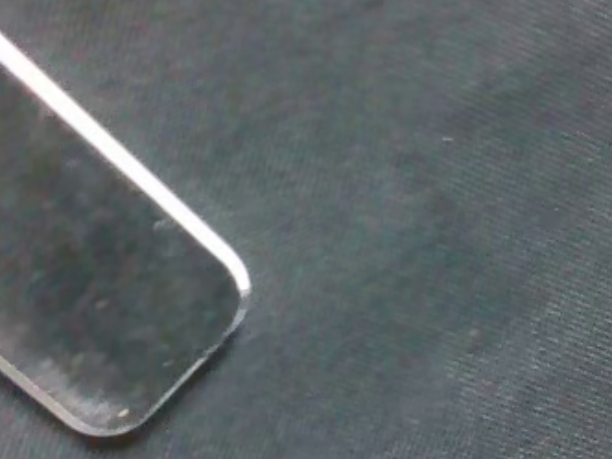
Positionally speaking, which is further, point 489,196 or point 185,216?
point 489,196

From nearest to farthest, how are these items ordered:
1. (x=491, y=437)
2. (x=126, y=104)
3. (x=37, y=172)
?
1. (x=37, y=172)
2. (x=126, y=104)
3. (x=491, y=437)

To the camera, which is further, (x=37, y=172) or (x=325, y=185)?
(x=325, y=185)

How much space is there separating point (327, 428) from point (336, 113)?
8.8 cm

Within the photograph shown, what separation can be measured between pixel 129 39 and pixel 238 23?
0.092ft

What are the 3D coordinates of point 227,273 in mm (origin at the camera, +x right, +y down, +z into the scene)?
(-19, 11, 273)

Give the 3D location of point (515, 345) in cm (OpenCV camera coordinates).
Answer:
(6.1, 3.4, 31.8)

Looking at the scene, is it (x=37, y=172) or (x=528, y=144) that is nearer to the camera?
(x=37, y=172)

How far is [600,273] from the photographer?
0.321 meters

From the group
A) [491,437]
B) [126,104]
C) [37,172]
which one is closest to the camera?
[37,172]

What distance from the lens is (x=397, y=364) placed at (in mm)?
312

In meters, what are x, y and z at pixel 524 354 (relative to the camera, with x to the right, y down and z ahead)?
(0.064, 0.036, 0.319)

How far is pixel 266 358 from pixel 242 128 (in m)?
0.063

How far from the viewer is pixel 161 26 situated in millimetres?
290

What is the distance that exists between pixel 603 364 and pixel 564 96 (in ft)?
0.261

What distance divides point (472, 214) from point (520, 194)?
1.5cm

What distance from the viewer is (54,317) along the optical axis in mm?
266

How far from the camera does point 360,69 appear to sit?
30.1cm

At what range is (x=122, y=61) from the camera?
0.289m

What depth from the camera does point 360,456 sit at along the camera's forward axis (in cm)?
31.3

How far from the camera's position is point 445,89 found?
30.6cm

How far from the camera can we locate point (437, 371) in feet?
1.032

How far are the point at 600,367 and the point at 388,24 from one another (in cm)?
11.8
